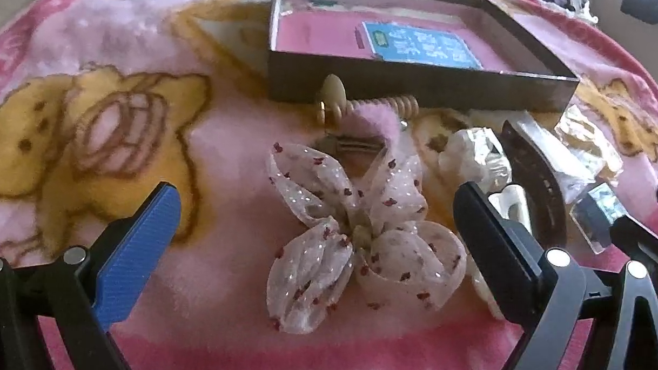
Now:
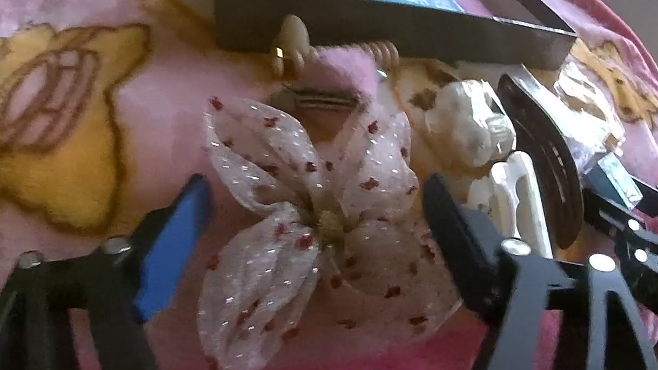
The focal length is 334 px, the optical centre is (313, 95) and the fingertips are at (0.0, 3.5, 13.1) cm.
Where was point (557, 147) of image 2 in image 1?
[548, 180]
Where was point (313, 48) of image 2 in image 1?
[349, 102]
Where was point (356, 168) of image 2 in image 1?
[380, 192]
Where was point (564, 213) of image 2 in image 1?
[554, 235]
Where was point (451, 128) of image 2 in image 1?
[458, 166]
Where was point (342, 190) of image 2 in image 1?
[370, 207]
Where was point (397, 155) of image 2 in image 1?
[410, 184]
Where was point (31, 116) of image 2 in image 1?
[112, 148]
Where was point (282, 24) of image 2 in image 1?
[323, 81]
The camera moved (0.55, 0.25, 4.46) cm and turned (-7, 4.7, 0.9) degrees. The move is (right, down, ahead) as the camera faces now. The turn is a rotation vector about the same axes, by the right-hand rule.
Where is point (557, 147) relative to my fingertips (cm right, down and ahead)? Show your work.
Match in image 1: (548, 180)
Lens distortion: large, but it mostly cancels out here
With the camera's turn undone = (548, 180) rotated by (7, -4.7, -0.9) degrees = (506, 131)
Disparity in x = 506 - 557 = -51 px
Pixels from centre = 506 - 313 = 193 px
Depth = (focal length * move right - pixels from centre * move ahead) / disparity = (334 * 0.55 - 193 * 4.46) / (-51) = (183.7 - 860.78) / (-51) = -677.08 / (-51) = 13.3 cm
Right of the camera: about 12.2 cm
Down from the camera: about 2.6 cm
Offset = (right, down, depth) - fingertips = (12.2, 2.6, 13.3) - (0.0, 3.5, 13.1) = (12.2, -0.9, 0.2) cm
Would the fingertips close on that exact spot? no
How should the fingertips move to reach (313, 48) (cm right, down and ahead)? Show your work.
Match in image 1: (349, 102)
Lens distortion: too large to triangulate
Estimated depth: about 18.5 cm
Right of the camera = (x - centre x) * depth / focal length = (313 - 313) * 18.5 / 334 = 0.0 cm
Down from the camera = (y - centre y) * depth / focal length = (48 - 95) * 18.5 / 334 = -2.6 cm
Offset = (right, down, depth) - fingertips = (0.0, -2.6, 18.5) - (0.0, 3.5, 13.1) = (0.0, -6.1, 5.4) cm
Would the fingertips close on that exact spot? no
